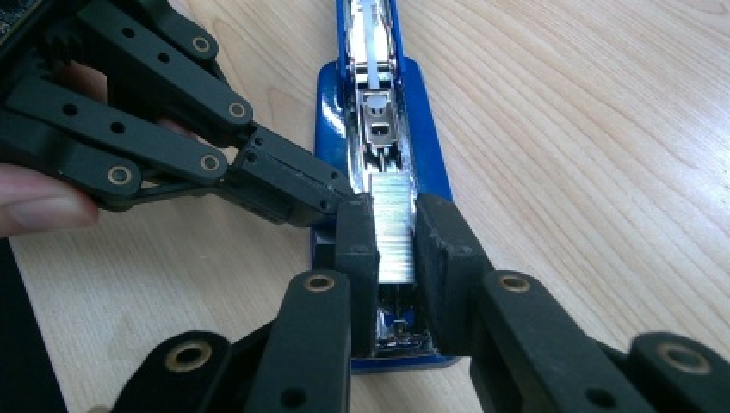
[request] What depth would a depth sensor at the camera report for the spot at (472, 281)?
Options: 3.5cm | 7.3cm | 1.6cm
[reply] 7.3cm
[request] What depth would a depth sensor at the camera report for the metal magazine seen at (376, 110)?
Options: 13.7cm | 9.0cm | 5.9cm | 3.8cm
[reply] 13.7cm
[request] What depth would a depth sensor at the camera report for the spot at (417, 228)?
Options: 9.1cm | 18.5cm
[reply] 9.1cm
